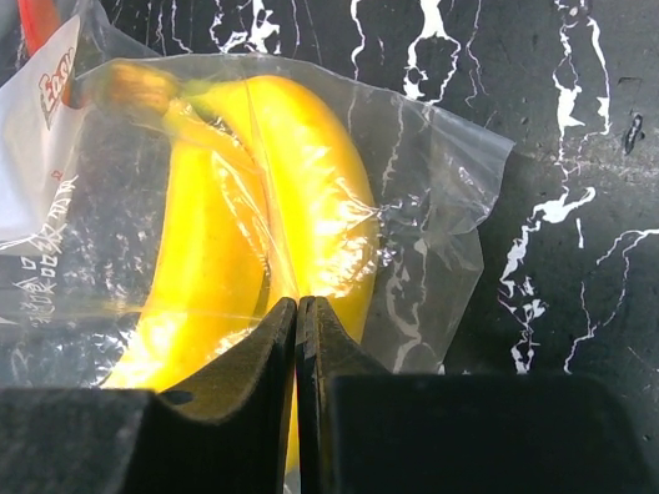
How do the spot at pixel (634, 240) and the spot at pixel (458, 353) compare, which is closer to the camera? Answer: The spot at pixel (634, 240)
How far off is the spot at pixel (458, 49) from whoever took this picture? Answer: 8.2in
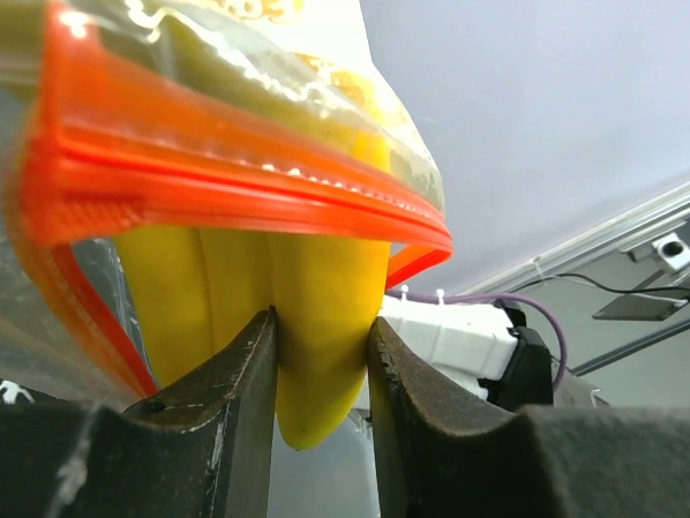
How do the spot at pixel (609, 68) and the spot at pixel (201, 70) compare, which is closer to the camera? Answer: The spot at pixel (201, 70)
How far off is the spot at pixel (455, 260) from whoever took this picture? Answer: 30.1in
